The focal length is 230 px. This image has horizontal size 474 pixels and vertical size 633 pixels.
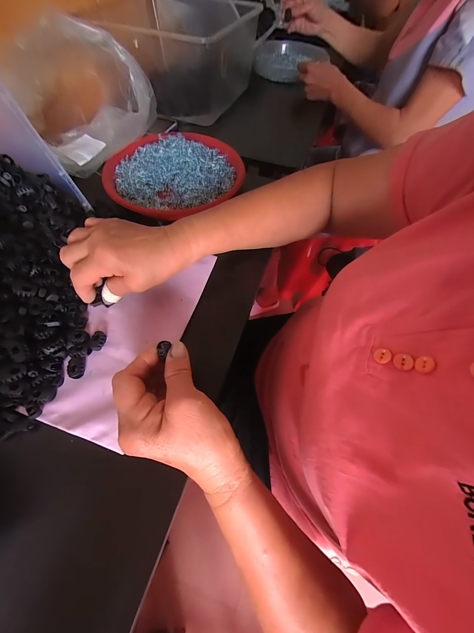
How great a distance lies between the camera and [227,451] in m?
0.182

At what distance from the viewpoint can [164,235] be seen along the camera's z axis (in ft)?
0.810

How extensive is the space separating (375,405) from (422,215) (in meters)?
0.178

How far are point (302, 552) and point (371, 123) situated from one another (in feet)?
2.580

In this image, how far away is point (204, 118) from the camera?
51.7 cm

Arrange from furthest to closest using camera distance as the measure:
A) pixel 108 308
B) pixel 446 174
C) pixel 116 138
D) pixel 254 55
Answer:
pixel 254 55 → pixel 116 138 → pixel 108 308 → pixel 446 174

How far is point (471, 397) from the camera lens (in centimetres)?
13.4

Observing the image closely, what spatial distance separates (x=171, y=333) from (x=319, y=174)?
0.899ft

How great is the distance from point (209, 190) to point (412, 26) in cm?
62.6

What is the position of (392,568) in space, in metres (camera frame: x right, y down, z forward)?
(0.088, 0.142, 0.131)

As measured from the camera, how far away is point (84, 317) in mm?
286

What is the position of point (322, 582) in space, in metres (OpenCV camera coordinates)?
(0.073, 0.227, 0.198)

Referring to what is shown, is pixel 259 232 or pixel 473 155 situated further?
pixel 259 232

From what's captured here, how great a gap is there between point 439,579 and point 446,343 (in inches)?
5.04

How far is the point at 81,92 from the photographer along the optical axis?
472mm

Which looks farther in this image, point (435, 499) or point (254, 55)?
point (254, 55)

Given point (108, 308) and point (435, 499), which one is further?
point (108, 308)

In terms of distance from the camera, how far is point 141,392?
18.4 cm

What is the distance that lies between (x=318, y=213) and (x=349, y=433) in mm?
252

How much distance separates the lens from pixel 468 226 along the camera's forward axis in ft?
0.550

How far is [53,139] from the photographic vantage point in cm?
42.1

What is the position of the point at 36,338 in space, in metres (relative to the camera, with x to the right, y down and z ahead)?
(-0.219, 0.024, 0.253)

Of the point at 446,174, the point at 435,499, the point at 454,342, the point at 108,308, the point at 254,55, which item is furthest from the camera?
the point at 254,55
